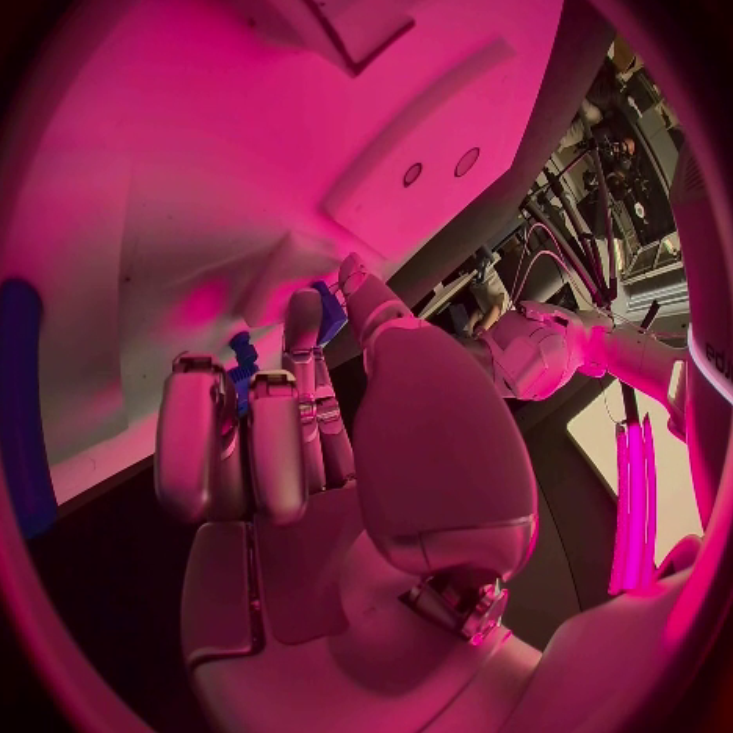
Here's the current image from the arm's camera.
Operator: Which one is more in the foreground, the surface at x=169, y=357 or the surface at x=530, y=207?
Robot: surface at x=169, y=357
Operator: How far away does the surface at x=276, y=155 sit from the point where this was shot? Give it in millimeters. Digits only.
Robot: 51
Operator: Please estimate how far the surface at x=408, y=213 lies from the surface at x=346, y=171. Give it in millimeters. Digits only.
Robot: 60
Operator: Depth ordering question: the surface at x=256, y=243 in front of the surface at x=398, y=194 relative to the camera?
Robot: Yep
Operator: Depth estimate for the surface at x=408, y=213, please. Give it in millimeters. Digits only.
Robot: 122
